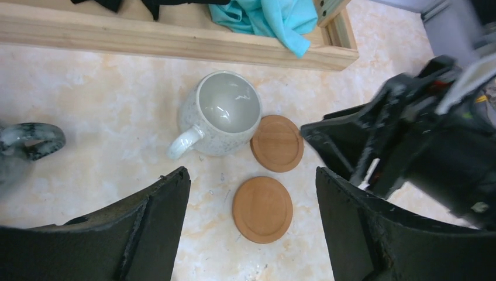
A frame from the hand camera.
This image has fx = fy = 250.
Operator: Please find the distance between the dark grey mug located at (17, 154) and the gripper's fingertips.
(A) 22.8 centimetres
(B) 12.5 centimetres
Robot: (A)
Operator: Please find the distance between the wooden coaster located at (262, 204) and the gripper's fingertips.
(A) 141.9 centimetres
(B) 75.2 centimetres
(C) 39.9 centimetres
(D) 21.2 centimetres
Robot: (D)
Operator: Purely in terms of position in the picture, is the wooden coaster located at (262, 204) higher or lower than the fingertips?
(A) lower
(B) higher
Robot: (A)
